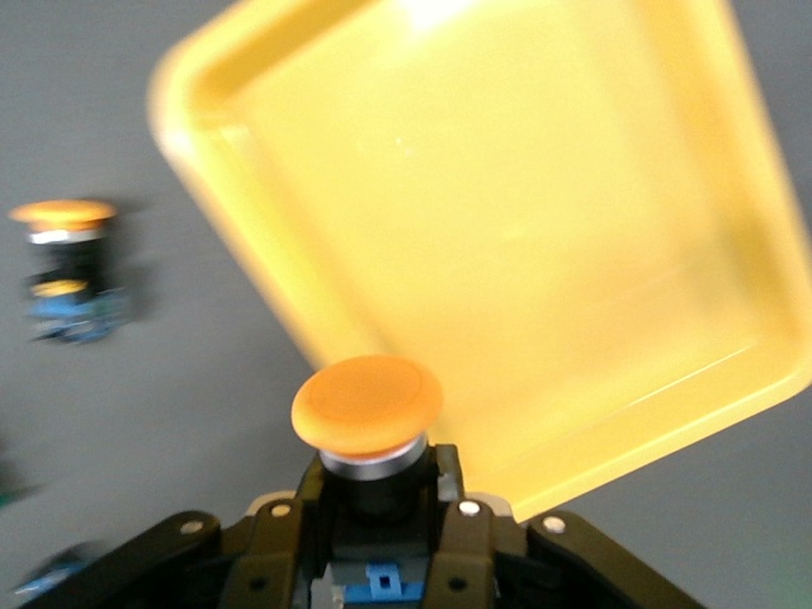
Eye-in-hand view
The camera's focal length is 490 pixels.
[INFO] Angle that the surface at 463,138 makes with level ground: 0°
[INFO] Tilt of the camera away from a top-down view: 18°
